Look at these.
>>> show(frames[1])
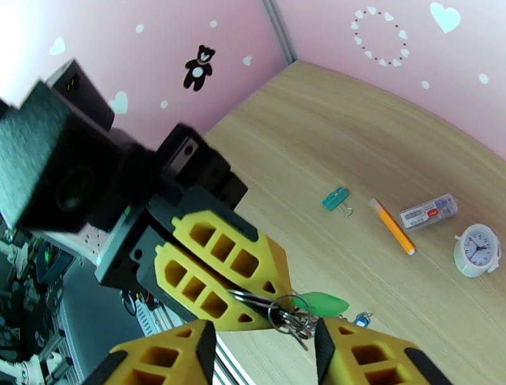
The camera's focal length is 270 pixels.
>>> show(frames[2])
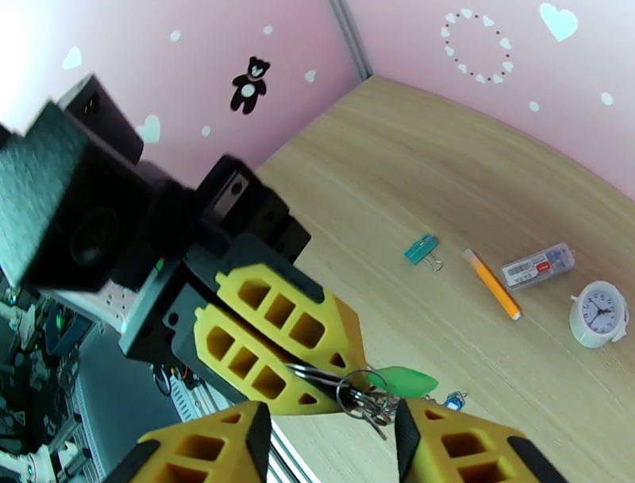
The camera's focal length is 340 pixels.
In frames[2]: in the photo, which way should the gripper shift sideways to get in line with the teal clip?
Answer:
right
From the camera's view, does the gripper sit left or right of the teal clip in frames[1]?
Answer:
left
